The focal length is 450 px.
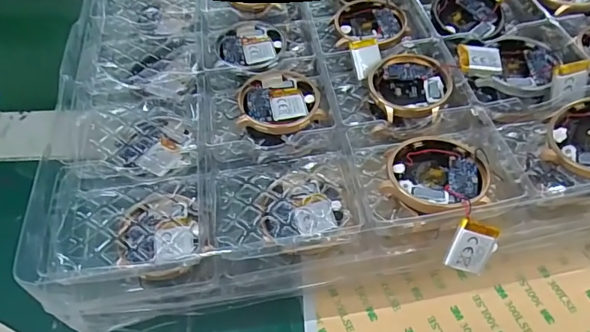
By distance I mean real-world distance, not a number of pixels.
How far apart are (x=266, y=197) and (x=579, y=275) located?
165 mm

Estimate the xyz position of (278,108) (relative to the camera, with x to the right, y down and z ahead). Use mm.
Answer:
(-9, -31, 245)

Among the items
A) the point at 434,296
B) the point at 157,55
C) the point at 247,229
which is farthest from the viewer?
the point at 157,55

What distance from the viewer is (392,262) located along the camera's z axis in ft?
0.771

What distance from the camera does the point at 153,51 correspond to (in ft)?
0.961

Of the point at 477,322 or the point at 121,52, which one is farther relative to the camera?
the point at 121,52

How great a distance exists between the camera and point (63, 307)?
196mm

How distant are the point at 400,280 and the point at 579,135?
111mm

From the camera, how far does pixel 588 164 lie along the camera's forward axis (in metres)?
0.198

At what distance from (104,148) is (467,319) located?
207 millimetres

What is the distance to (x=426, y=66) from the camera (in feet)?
0.834

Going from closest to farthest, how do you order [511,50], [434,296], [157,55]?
[434,296] < [511,50] < [157,55]

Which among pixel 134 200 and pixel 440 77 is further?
pixel 440 77

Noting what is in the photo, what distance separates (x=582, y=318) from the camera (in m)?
0.217

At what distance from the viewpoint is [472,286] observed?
0.228 metres

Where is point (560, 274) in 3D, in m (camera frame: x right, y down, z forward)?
(0.136, 0.056, 0.228)

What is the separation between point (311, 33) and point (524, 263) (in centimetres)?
18.5

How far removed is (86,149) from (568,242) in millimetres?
260

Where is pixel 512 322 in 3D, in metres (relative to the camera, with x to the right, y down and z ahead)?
(0.106, 0.077, 0.218)

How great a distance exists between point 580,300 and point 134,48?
295 mm

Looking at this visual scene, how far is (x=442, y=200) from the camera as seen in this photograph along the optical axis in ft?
0.630

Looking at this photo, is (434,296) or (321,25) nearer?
(434,296)

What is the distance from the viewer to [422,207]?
0.631 ft
